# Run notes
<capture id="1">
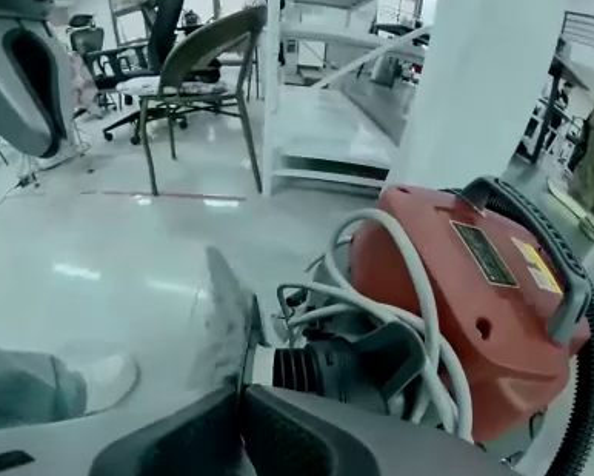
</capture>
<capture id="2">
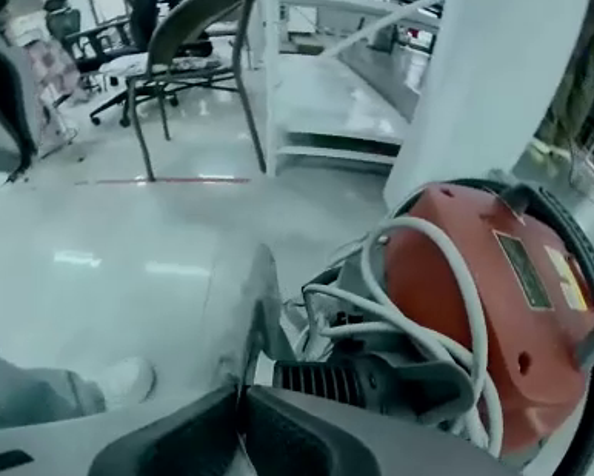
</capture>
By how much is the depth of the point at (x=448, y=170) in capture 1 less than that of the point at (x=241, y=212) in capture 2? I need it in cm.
14.1 cm
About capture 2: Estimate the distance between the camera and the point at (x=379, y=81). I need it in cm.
130.5 cm
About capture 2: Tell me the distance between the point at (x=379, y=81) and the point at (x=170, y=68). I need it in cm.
123.0 cm
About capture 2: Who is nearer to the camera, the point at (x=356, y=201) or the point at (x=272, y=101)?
The point at (x=272, y=101)
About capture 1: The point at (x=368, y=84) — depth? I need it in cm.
237.5 cm
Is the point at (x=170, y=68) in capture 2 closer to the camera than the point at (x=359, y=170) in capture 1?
Yes
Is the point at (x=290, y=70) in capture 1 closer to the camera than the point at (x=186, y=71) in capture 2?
No
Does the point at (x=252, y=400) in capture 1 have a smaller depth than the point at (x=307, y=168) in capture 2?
Yes
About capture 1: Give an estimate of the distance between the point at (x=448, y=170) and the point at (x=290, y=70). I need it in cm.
349.0 cm
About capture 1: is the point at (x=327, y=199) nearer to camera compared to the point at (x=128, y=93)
No
